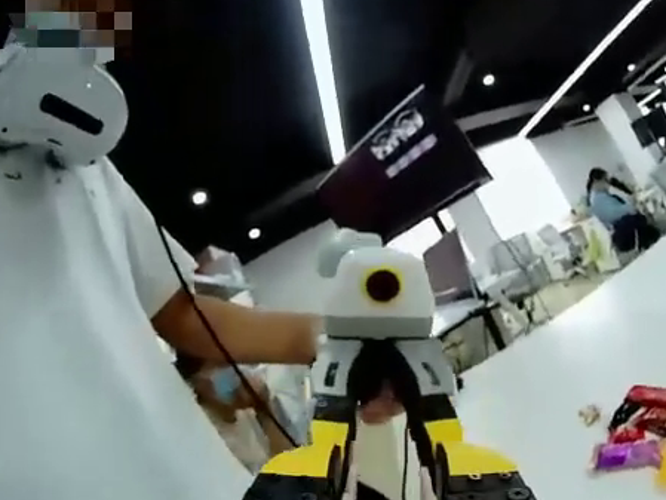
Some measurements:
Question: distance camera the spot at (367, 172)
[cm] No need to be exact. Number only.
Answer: 105

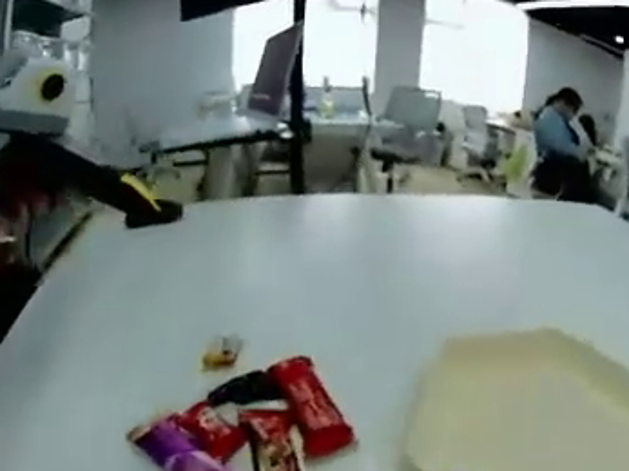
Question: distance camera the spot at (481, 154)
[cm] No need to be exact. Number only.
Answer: 404

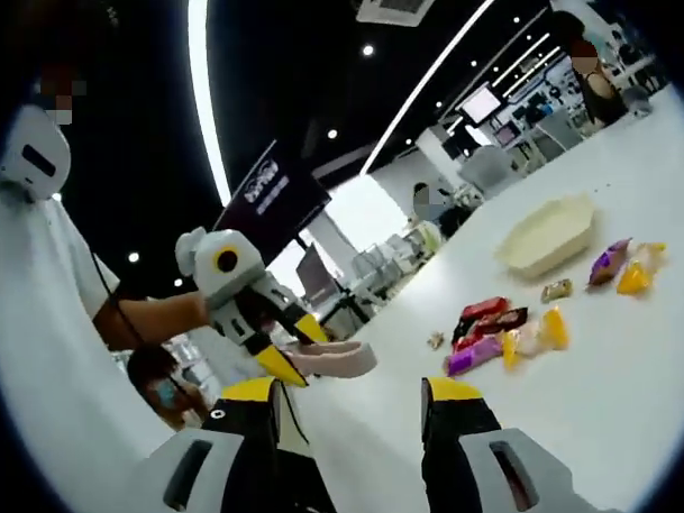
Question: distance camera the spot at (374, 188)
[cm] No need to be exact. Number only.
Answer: 571

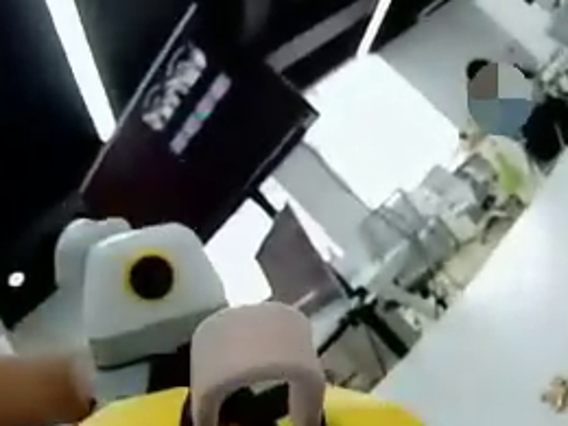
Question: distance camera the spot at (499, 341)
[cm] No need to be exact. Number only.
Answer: 48

